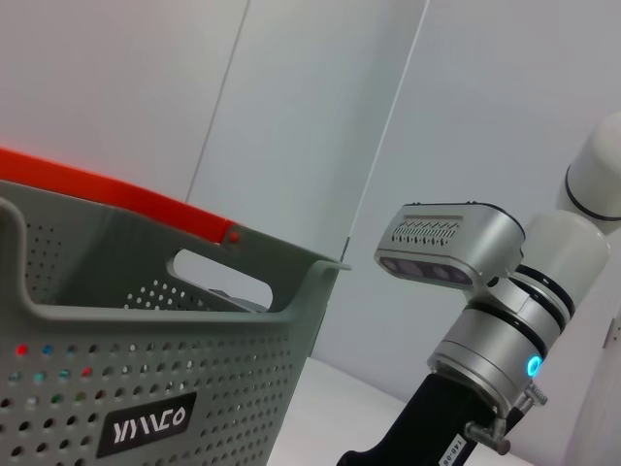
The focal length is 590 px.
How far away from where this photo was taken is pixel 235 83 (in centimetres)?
66.4

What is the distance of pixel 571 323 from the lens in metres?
0.819

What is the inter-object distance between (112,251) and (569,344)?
620 mm

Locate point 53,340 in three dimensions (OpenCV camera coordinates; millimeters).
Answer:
(-92, 38, 219)

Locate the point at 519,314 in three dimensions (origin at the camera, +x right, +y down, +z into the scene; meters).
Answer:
(0.134, 0.048, 0.371)

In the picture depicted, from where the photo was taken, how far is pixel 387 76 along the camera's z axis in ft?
3.147

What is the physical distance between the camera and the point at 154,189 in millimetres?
602

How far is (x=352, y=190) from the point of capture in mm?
964

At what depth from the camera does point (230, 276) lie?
0.787 m

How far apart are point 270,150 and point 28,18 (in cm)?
34.8

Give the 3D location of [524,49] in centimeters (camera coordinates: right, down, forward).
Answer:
(32.6, -27.9, 88.6)

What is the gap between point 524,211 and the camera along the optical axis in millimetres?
862

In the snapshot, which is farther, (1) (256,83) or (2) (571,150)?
(2) (571,150)

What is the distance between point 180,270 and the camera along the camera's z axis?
726 millimetres

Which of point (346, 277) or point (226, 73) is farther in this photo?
point (346, 277)

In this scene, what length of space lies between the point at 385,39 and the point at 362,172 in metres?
0.209

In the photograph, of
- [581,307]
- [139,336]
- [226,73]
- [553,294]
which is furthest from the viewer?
[581,307]

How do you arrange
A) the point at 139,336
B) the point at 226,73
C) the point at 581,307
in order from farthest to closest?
the point at 581,307
the point at 226,73
the point at 139,336

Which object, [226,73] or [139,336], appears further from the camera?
[226,73]

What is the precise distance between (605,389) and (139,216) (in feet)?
2.121

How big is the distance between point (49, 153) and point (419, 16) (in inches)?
27.74

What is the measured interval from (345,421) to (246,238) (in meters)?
0.328

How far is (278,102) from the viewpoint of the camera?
74.0 centimetres
